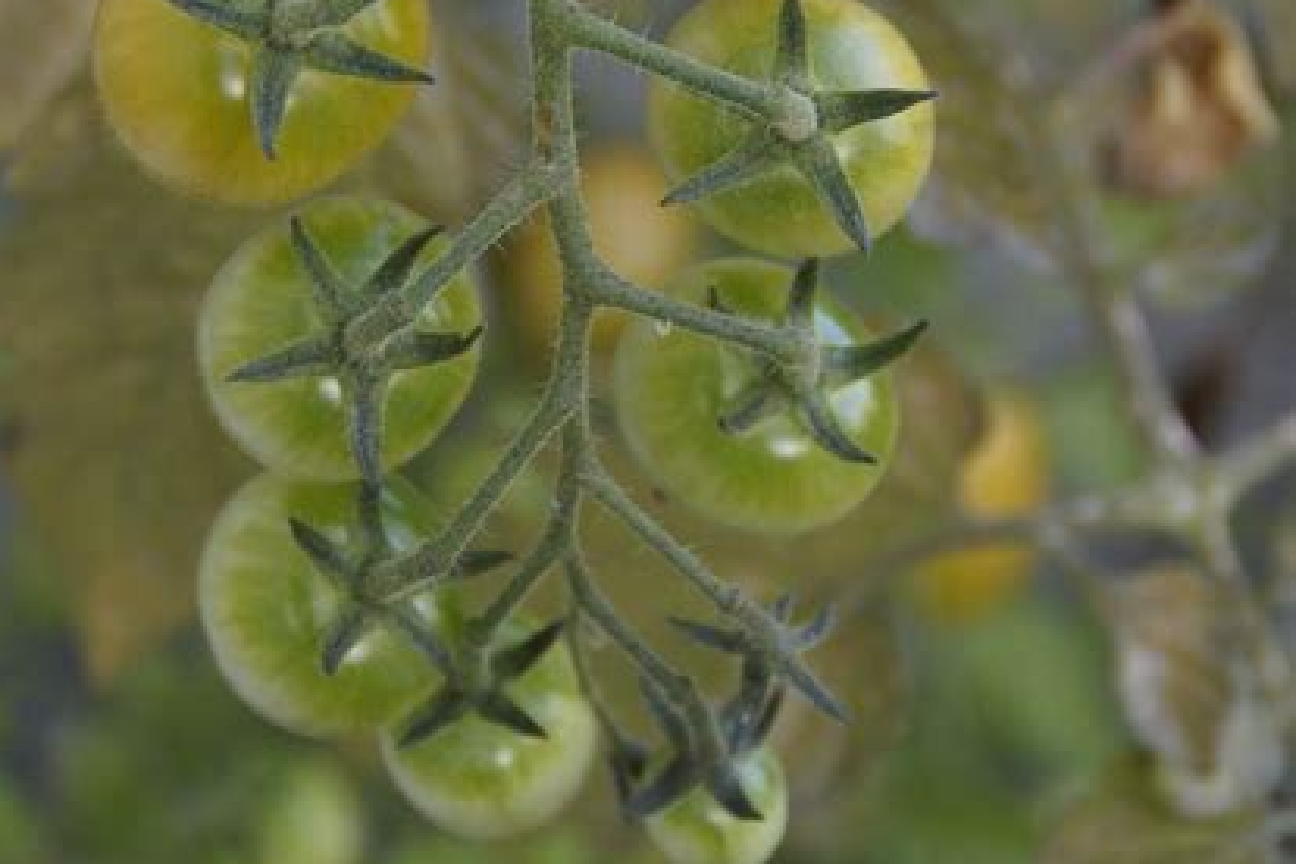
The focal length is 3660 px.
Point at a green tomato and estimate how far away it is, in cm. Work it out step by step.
Pixel: (211, 67)
Edges: (98, 89), (427, 17)
Size in the image = sqrt((427 - 98)**2 + (89 - 17)**2) = 337 px
Real size ~ 2.6 cm
Distance from the camera = focal length * real size / size in the image = 3660 * 2.6 / 337 = 28.2 cm
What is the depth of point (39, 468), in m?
0.394
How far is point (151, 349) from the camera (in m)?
0.382
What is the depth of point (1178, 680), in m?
0.391
